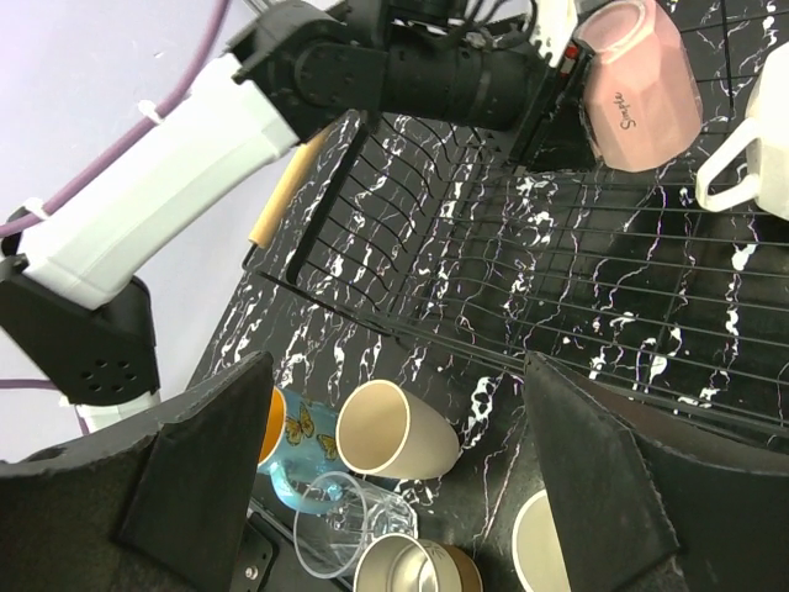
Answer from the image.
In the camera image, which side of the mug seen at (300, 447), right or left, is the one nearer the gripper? right
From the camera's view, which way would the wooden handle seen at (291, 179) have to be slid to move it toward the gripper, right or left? right
